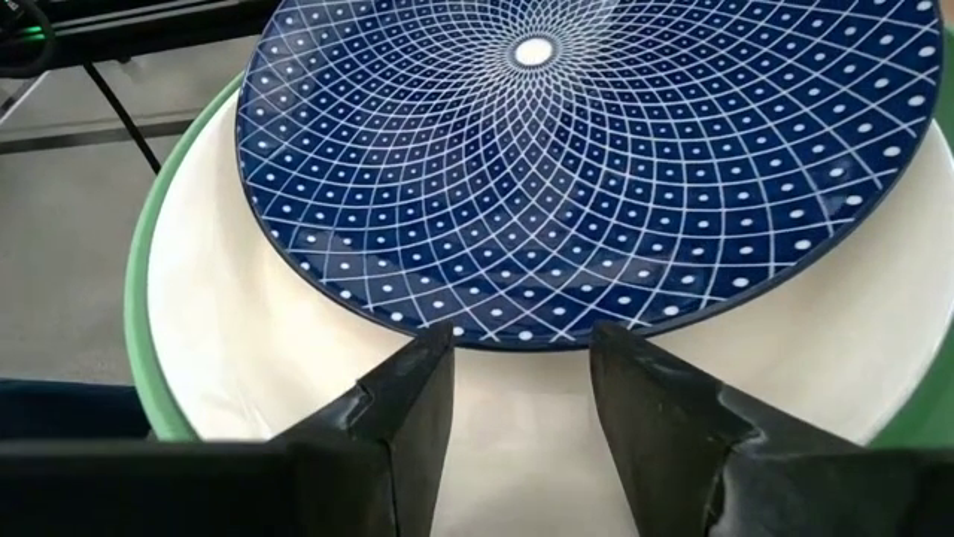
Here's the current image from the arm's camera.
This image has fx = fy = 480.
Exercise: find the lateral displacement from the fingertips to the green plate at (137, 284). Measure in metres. 0.112 metres to the left
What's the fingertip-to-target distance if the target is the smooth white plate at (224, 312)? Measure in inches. roughly 3.7 inches
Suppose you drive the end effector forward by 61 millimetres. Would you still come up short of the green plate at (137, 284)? no
